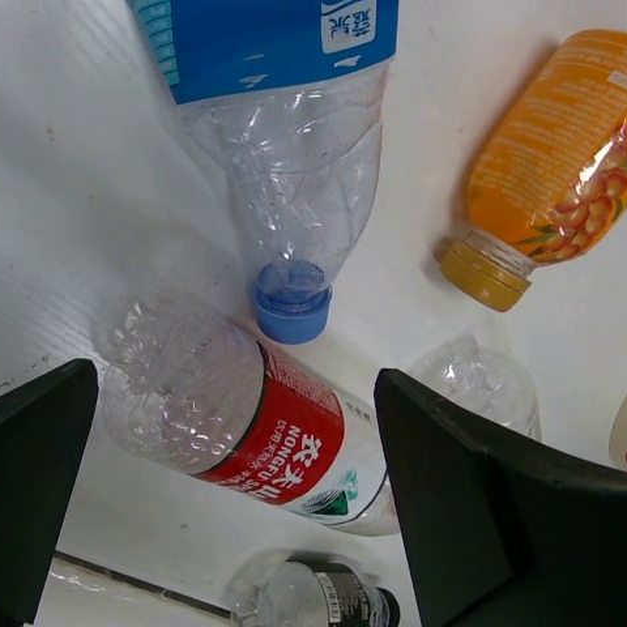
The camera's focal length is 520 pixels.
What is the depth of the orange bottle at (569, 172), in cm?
21.6
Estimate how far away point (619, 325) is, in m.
0.36
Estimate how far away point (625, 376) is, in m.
0.40
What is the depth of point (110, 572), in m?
0.29
